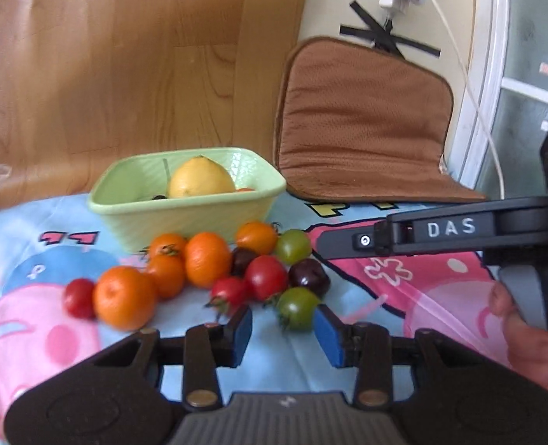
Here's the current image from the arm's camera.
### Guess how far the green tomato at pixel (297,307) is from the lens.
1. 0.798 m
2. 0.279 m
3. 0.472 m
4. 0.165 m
4

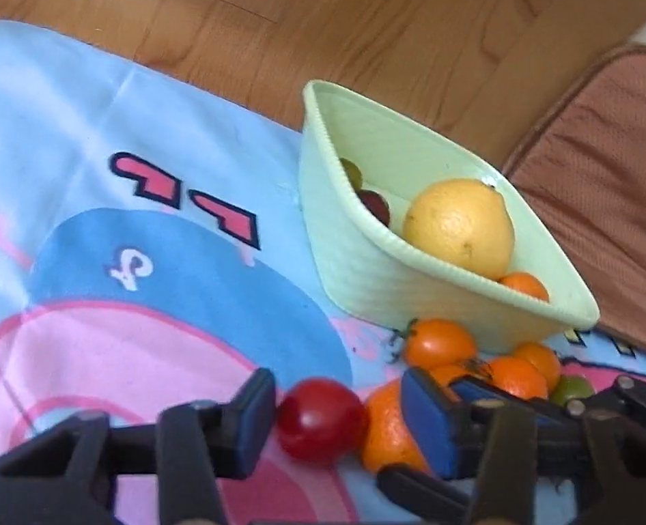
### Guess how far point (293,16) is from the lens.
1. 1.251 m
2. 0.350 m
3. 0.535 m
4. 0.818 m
2

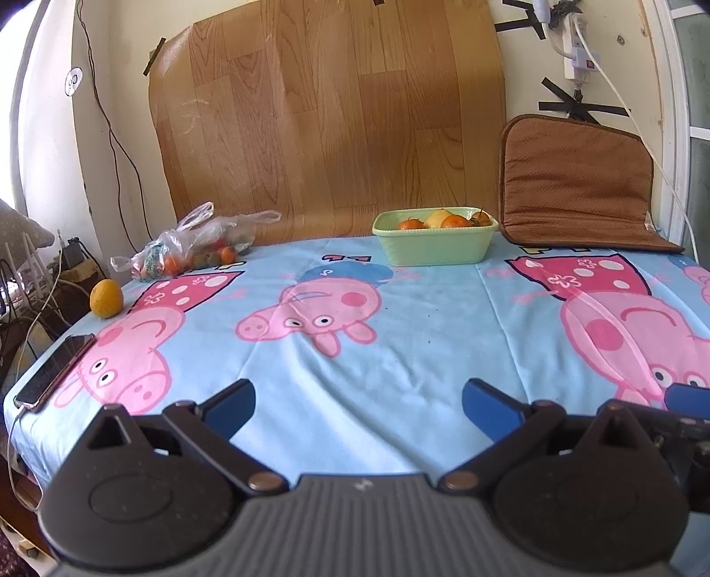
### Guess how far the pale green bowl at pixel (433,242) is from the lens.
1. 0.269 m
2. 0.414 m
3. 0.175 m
2

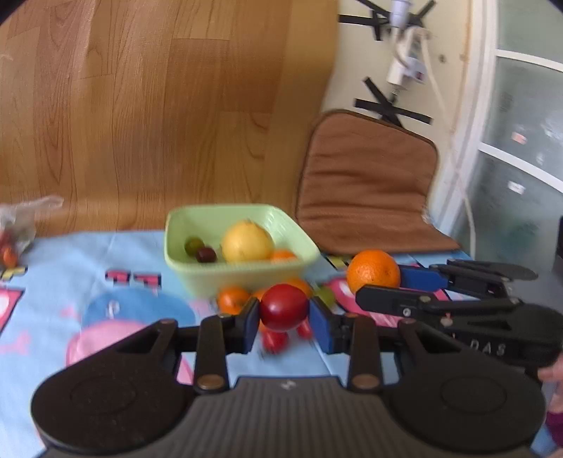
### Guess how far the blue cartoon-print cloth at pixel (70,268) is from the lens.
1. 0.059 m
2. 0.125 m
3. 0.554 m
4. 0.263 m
4

